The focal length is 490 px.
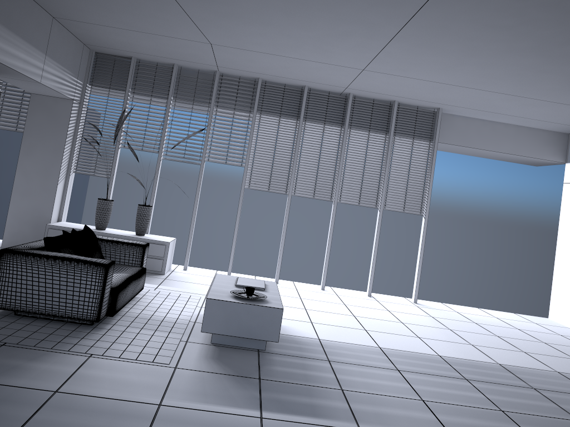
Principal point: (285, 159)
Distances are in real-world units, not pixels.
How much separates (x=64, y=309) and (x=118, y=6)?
3.15 m

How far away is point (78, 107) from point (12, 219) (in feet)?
6.07

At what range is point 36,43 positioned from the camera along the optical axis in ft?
18.7

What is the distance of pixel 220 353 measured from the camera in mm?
3917

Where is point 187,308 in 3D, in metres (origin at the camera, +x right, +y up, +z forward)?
(-1.01, -1.57, 5.12)

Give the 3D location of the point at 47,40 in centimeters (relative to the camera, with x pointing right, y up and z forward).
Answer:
(-289, 144, 598)

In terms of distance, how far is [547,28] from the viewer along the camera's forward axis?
163 inches

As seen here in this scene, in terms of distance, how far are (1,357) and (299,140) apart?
16.6 ft

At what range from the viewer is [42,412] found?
102 inches

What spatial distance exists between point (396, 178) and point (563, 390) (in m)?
3.90

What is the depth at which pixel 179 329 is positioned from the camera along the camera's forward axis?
14.4ft

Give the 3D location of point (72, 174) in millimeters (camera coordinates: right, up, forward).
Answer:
(-3189, -230, 7367)

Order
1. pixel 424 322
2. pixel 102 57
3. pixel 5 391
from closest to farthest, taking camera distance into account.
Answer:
1. pixel 5 391
2. pixel 424 322
3. pixel 102 57

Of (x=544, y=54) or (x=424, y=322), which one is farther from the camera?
(x=424, y=322)

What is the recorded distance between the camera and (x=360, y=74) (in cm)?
651

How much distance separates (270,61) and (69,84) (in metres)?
2.84

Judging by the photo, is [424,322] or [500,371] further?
[424,322]

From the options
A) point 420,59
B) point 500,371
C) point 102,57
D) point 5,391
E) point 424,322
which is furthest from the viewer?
point 102,57

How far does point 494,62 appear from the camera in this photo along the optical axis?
521cm

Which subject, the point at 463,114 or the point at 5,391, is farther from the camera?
the point at 463,114

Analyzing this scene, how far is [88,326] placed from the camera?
13.4 ft

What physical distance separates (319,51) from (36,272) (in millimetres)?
3715

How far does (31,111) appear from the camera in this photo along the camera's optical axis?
277 inches
